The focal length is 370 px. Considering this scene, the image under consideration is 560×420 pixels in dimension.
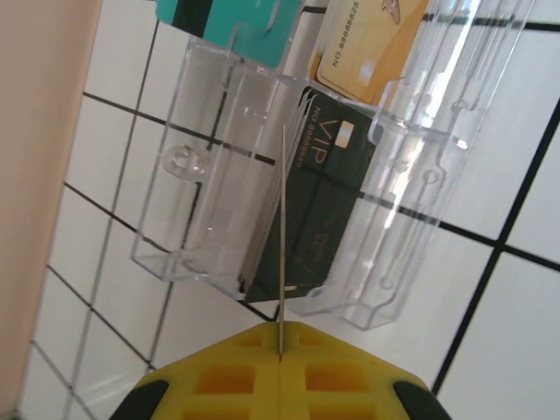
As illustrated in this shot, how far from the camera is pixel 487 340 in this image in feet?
0.57

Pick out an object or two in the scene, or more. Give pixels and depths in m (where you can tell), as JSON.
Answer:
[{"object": "black card", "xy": [322, 201]}, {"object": "gold card", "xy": [377, 33], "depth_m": 0.157}]

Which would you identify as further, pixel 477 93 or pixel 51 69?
pixel 51 69

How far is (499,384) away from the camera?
6.76 inches

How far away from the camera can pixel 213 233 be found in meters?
0.27

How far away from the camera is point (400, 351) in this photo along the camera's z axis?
0.20 metres

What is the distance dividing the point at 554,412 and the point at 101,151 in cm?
38.6

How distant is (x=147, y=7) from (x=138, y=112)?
0.09 meters

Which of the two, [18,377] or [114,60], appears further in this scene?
[18,377]

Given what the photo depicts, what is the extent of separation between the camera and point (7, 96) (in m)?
0.35

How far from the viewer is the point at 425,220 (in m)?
0.19

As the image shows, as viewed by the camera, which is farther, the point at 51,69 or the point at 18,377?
the point at 18,377

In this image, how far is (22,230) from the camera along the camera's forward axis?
1.316 ft

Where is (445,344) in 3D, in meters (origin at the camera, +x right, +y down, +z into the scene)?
(0.084, 0.068, 0.185)

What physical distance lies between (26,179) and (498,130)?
43.4 cm

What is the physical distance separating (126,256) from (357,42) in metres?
0.27

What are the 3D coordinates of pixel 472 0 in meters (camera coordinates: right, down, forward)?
(0.096, -0.104, 0.180)

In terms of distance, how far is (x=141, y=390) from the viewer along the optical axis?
0.06m
